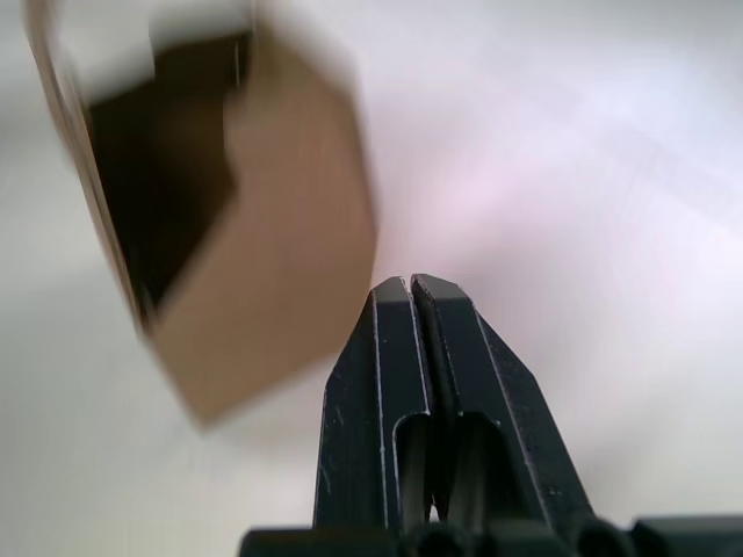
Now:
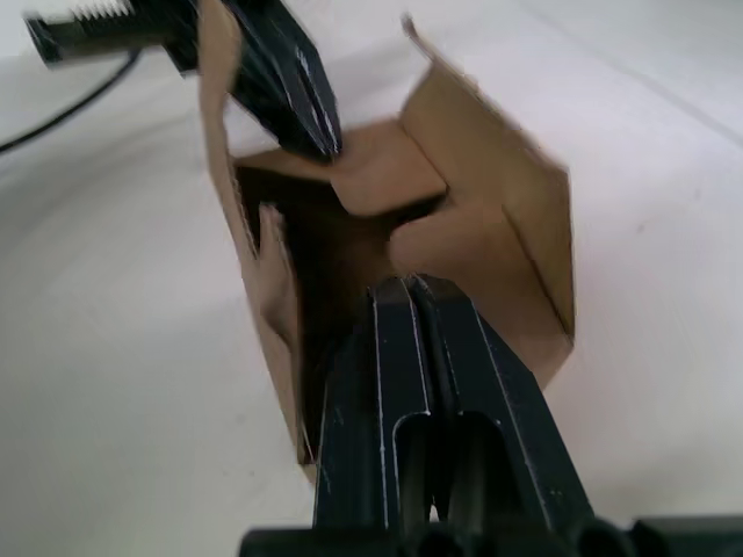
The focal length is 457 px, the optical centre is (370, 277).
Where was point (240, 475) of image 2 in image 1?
[107, 399]
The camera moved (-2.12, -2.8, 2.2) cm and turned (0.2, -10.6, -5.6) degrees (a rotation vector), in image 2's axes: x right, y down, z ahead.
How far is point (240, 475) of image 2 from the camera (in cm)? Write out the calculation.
Match in image 1: (107, 399)
Lens distortion: small
Corrected for the turn = (107, 399) rotated by (-0.2, 10.6, 5.6) degrees = (200, 370)
Parallax in y = 370 − 475 = -105 px
Pixels from centre = 370 − 277 = 93 px
Depth = (focal length × move down − pixels from centre × move ahead) ÷ parallax = (457 × (-2.8) − 93 × 2.2) ÷ (-105) = (-1279.6 − 204.6) ÷ (-105) = -1484.2 ÷ (-105) = 14.1 cm
